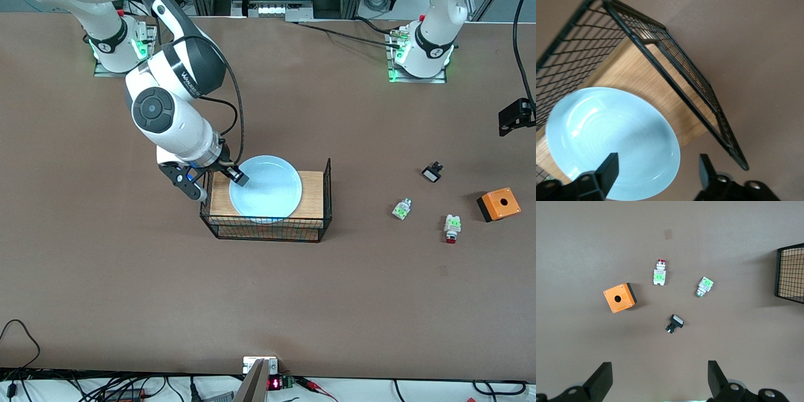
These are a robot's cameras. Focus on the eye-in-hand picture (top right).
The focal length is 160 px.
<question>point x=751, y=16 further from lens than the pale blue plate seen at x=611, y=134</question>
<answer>Yes</answer>
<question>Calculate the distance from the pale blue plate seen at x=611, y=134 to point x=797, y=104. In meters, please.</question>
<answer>0.382 meters</answer>
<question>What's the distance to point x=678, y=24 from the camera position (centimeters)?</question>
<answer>31.7 centimeters</answer>
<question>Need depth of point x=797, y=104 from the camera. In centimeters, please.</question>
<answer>35.1 centimeters</answer>
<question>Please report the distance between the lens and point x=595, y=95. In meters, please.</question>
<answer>0.196 meters</answer>
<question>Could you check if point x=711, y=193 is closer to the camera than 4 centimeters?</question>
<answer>No</answer>
